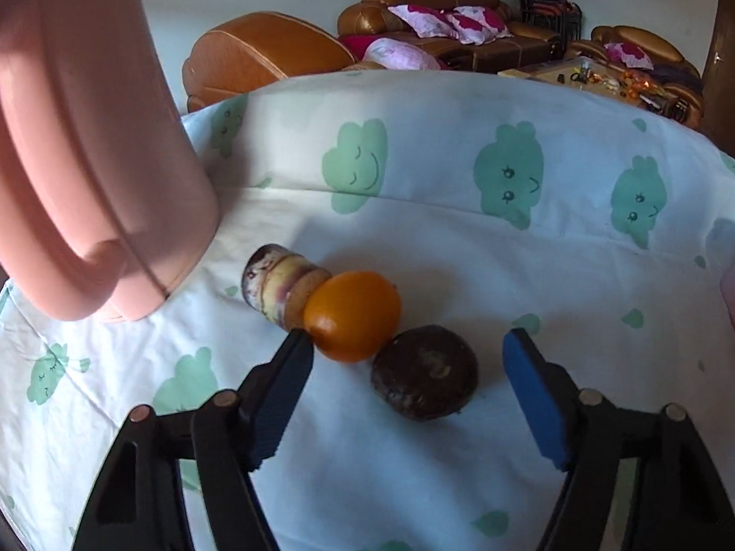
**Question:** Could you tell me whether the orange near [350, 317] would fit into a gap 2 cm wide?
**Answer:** No

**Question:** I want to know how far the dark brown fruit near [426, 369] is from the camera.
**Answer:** 10.5 cm

